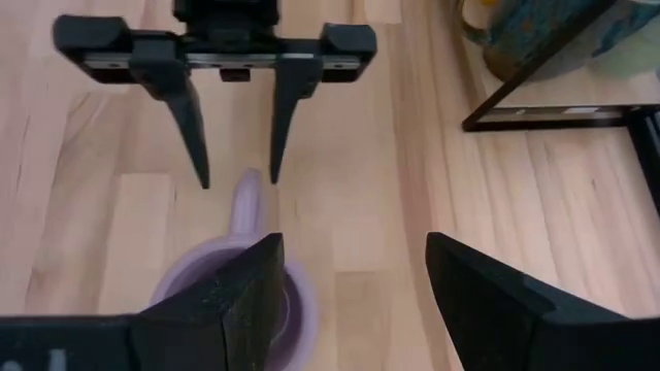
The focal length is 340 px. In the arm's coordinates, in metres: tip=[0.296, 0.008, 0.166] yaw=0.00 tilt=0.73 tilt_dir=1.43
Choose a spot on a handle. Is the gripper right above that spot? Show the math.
Handle: pixel (477, 35)
Spot straight below the gripper: (313, 285)
Offset right in the picture ≈ 0.129 m
Offset up in the picture ≈ 0.198 m
Picture right, in the arm's axes = (cos(yaw), sin(yaw)) = (cos(0.00), sin(0.00)) = (1.000, 0.000)
Picture up, in the arm's axes = (-sin(yaw), cos(yaw)) = (0.000, 1.000)
Move = offset right × picture right + offset up × picture up = 0.129 × (1.000, 0.000) + 0.198 × (0.000, 1.000) = (0.129, 0.198) m
New position = tip + move = (0.296, 0.008) + (0.129, 0.198) = (0.425, 0.206) m
Distance to move = √(0.129² + 0.198²) = 0.236 m
Lined up (within 0.02 m)? 0.236 ≥ 0.02, so no
